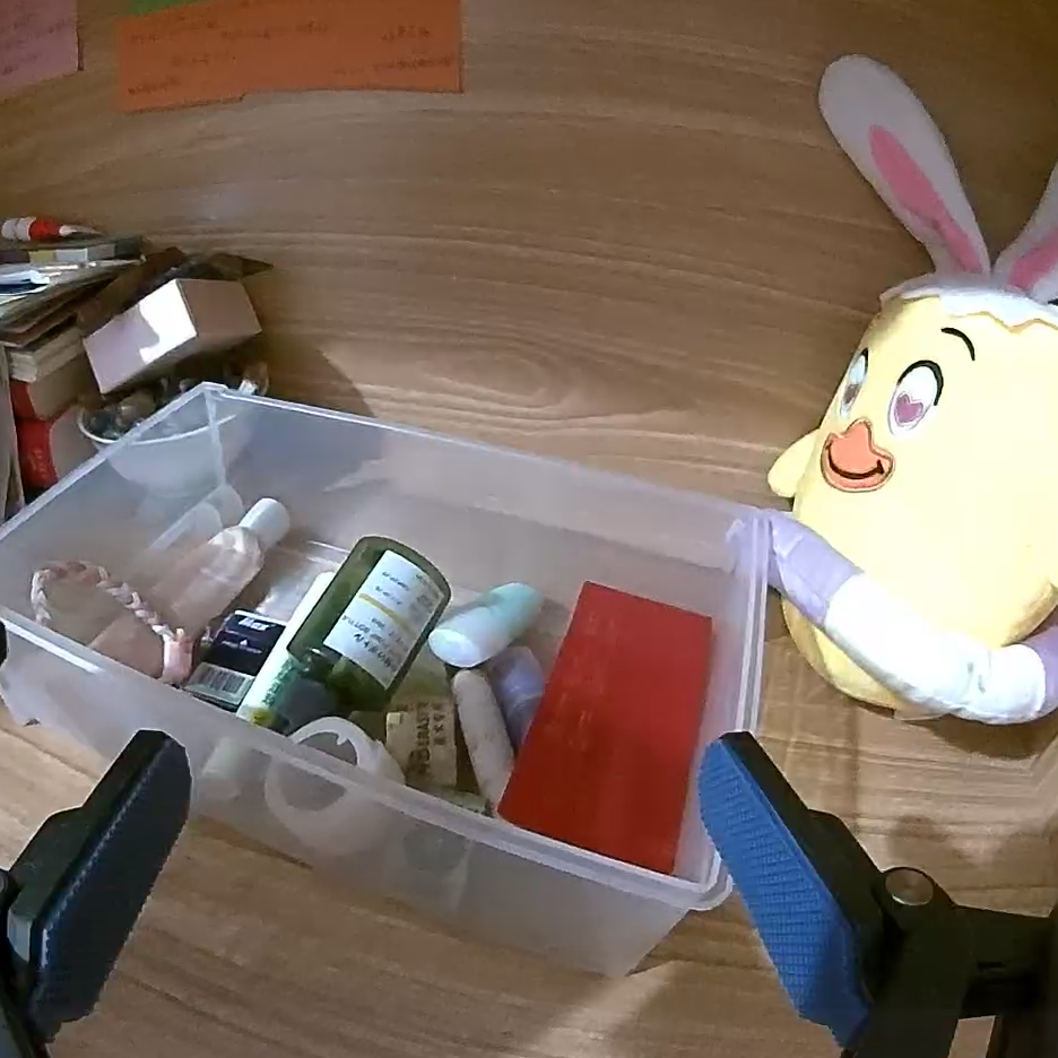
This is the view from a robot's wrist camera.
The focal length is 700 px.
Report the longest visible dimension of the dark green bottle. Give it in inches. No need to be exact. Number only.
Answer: 2
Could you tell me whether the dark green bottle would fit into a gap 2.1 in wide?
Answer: Yes
